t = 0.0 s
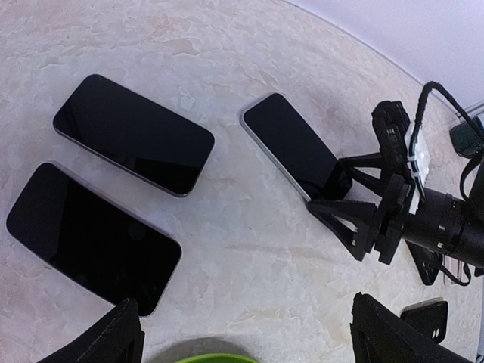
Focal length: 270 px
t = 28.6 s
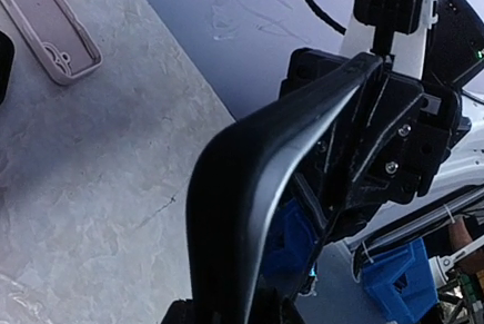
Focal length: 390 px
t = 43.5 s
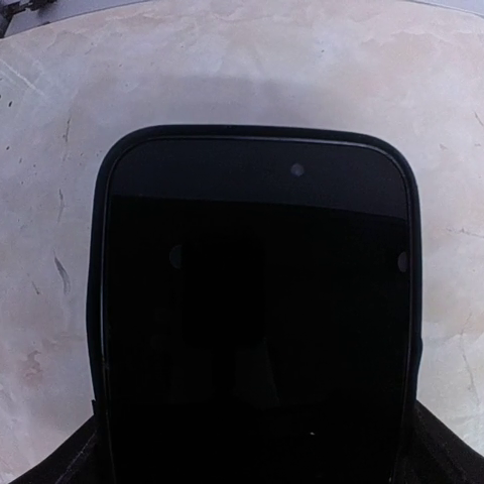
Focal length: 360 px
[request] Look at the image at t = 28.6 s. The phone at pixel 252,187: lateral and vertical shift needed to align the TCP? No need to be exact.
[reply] right by 0 cm, up by 5 cm
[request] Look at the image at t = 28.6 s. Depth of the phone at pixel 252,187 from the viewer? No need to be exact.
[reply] 6 cm
